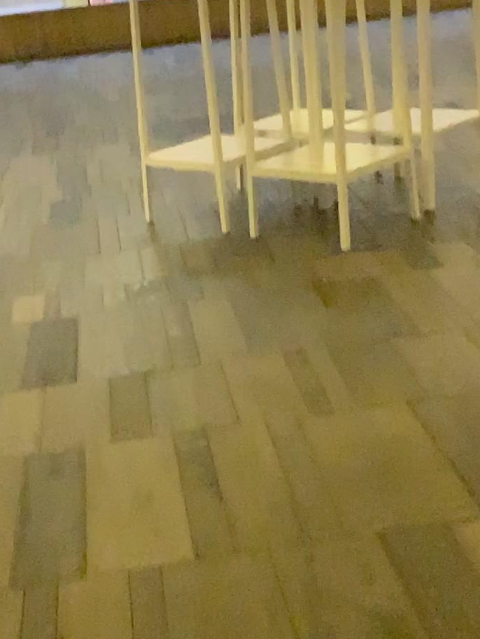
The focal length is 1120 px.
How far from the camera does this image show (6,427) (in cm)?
293

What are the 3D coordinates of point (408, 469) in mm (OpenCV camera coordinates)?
(378, 335, 2507)

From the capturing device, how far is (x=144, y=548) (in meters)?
2.28

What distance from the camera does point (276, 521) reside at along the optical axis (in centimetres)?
234

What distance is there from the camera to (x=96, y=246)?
4.42m

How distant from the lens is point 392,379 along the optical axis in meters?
2.98

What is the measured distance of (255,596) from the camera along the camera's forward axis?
6.85 feet

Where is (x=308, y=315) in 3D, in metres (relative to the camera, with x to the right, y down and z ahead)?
(0.21, -0.01, 3.49)

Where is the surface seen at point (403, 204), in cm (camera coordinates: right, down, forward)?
(65, -46, 449)

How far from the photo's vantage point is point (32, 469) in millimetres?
2675

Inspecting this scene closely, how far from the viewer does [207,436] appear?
2.76m

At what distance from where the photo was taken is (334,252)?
13.3 ft
